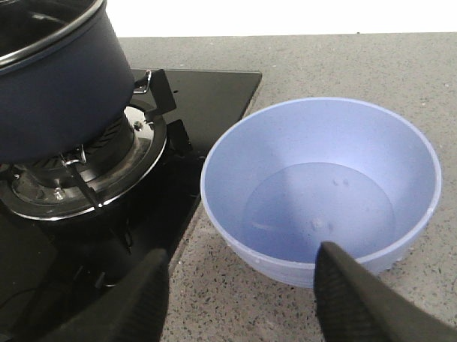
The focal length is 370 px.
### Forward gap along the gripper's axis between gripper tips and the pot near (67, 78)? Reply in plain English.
The pot near (67, 78): 18.1cm.

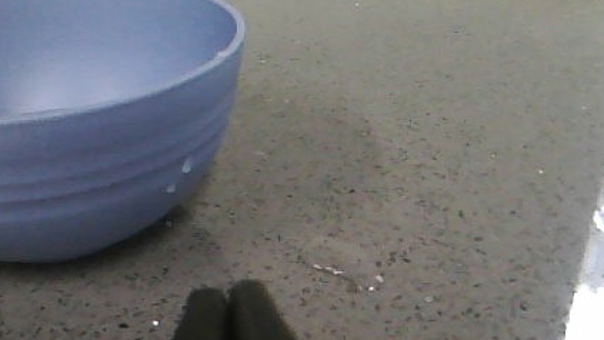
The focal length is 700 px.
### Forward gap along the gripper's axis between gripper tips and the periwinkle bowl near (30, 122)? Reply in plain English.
The periwinkle bowl: 7.1cm.

